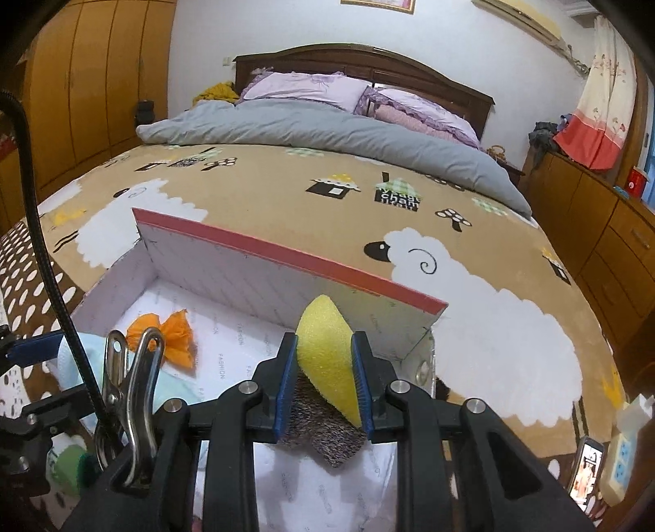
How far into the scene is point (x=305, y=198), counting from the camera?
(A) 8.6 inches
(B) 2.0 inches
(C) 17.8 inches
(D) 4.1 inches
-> (C) 17.8 inches
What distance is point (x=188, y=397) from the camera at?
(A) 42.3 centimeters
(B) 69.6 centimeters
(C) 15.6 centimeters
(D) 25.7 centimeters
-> (C) 15.6 centimeters
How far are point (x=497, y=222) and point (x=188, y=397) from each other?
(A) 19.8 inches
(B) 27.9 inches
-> (B) 27.9 inches
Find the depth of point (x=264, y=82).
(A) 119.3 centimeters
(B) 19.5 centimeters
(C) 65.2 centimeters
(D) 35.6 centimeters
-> (A) 119.3 centimeters
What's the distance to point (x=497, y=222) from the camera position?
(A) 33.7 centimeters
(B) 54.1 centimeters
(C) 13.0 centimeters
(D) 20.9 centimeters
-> (B) 54.1 centimeters
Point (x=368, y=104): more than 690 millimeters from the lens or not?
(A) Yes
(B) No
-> (A) Yes
